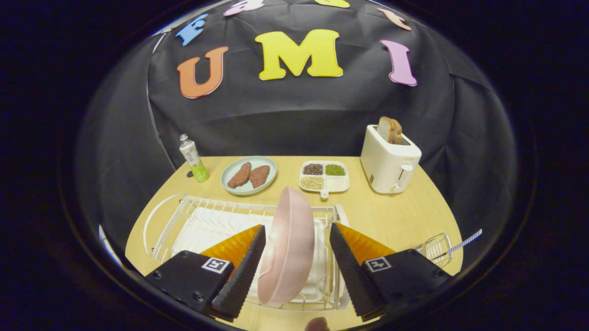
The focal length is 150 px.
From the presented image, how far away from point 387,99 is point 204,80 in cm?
85.0

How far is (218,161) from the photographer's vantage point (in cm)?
66.4

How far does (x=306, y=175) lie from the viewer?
50.6 cm

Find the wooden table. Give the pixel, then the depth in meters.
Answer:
(405,211), 0.339 meters

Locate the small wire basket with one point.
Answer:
(434, 248)

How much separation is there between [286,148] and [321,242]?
523mm

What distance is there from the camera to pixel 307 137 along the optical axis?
664 mm

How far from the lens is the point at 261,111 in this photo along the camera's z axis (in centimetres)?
59.1

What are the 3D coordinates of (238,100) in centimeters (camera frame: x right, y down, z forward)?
(-26.7, -35.0, 55.2)

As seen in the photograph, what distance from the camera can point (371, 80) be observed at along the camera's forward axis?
18.20 inches

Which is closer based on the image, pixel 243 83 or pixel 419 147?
pixel 243 83

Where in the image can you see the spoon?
[465,242]

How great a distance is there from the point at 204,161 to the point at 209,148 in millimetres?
94

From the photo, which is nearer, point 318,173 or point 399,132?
point 399,132

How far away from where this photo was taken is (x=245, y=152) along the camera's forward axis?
726mm

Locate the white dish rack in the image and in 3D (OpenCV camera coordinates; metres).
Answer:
(184, 225), at (-0.344, 0.197, 0.312)

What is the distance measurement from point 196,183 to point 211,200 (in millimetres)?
273

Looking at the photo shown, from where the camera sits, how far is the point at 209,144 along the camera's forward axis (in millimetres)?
694

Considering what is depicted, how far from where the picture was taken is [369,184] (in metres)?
0.462

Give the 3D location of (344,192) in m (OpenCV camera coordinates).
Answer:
(0.142, 0.084, 0.437)

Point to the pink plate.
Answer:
[289, 245]

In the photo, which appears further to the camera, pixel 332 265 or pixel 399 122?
pixel 399 122

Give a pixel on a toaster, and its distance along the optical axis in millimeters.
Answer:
[389,161], 339 millimeters
